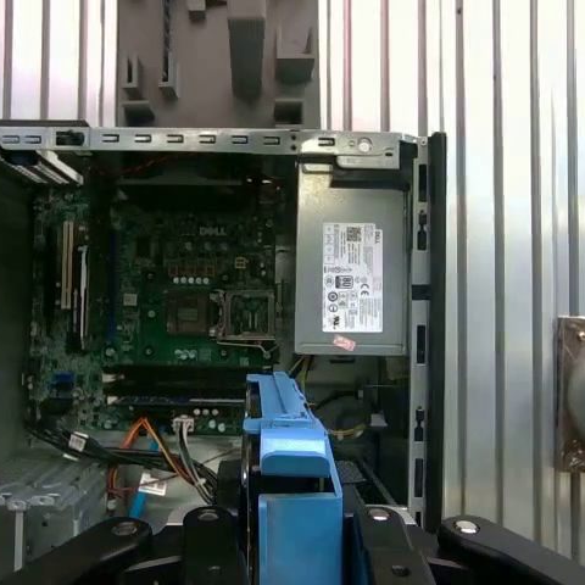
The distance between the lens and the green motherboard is 482 millimetres.
